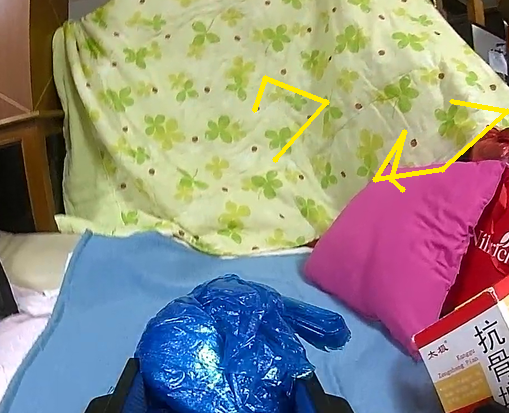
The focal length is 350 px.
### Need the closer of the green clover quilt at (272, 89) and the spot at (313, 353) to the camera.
spot at (313, 353)

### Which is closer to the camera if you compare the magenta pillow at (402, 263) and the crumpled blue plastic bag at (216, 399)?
crumpled blue plastic bag

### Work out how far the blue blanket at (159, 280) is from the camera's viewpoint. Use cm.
73.6

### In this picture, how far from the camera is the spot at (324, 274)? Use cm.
72.8

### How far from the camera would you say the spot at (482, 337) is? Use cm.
10.9

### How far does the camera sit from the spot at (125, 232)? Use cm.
85.6

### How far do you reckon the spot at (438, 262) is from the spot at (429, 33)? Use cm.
72.4

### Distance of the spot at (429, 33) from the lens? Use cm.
84.9

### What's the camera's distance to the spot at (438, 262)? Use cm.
53.5

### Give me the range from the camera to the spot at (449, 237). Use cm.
53.7

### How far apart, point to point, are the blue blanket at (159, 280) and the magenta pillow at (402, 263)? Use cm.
50.7

